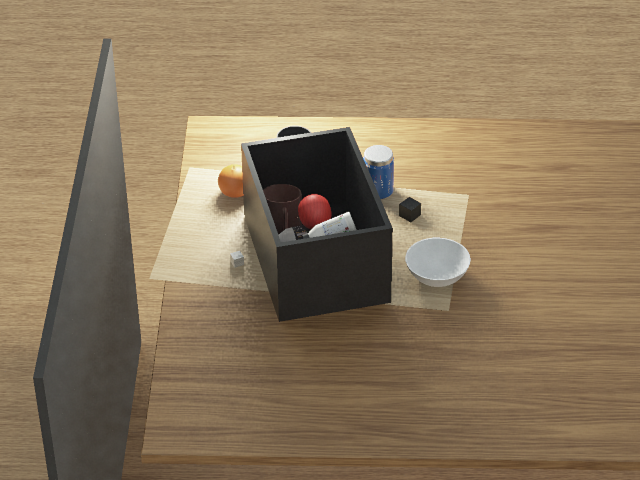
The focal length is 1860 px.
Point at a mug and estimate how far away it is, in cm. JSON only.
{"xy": [283, 205], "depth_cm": 429.5}
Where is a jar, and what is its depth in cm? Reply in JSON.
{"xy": [381, 168], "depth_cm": 441.4}
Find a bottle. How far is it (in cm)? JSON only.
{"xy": [332, 226], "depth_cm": 409.6}
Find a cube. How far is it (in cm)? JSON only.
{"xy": [409, 209], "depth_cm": 439.1}
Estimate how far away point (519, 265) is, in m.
4.291
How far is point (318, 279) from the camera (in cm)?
410.0
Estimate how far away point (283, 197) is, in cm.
438.5
